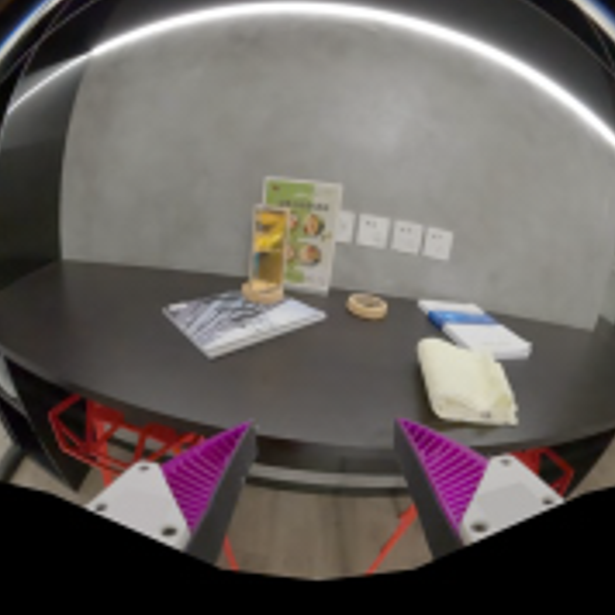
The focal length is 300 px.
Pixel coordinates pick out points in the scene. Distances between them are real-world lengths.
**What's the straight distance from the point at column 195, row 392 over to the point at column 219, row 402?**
44 mm

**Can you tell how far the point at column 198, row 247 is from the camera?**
884 mm

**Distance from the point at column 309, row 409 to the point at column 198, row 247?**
669 mm

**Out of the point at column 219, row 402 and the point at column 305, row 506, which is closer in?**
the point at column 219, row 402

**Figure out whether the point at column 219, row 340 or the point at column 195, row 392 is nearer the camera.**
the point at column 195, row 392

